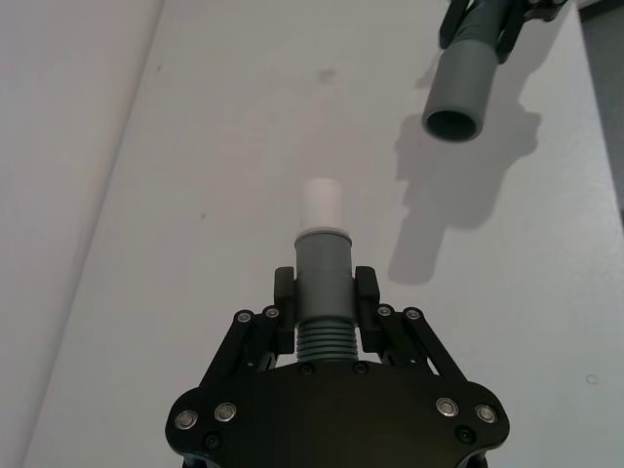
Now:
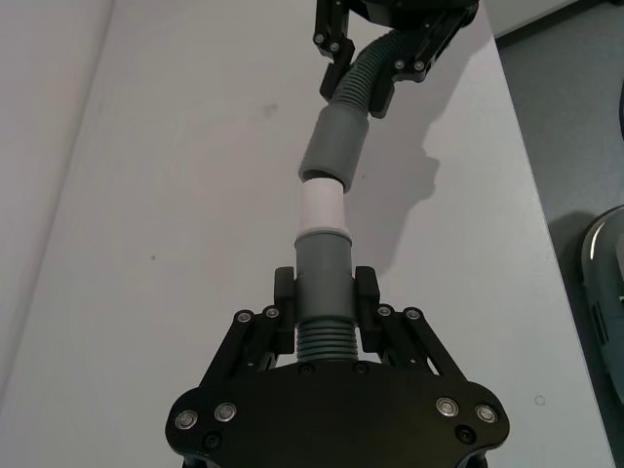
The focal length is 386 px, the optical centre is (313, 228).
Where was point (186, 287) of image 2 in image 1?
[237, 242]
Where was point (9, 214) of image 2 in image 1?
[76, 162]
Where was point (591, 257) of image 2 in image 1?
out of view
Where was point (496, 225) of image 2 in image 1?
[562, 202]
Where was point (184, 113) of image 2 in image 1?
[243, 74]
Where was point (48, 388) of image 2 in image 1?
[105, 325]
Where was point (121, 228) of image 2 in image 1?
[177, 183]
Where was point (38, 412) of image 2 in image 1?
[96, 345]
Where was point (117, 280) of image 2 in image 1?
[171, 231]
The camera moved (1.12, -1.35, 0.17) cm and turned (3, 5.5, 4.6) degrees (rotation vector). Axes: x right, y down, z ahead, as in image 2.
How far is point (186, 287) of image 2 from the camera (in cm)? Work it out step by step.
Same point in image 1: (237, 242)
Lens distortion: small
Without the rotation = (237, 242) rotated by (-3, -5.5, -4.6) degrees = (200, 271)
Shift in y = 271 - 287 = -16 px
Pixels from centre = 271 - 228 = 43 px
Depth = (focal length * move down - pixels from centre * move ahead) / shift = (386 * (-1.35) - 43 * 0.17) / (-16) = (-521.1 - 7.31) / (-16) = -528.41 / (-16) = 33.0 cm
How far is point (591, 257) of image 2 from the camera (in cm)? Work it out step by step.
Same point in image 1: out of view, so can't triangulate
Depth by eye: about 67.3 cm
